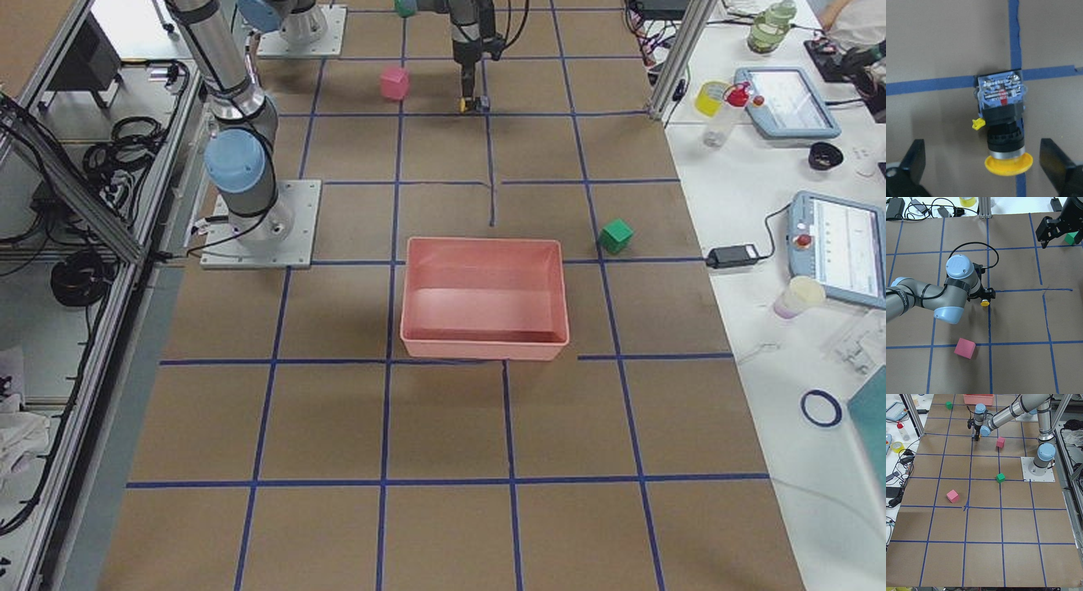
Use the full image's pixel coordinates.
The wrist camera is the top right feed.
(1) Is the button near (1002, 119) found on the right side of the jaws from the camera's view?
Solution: Yes
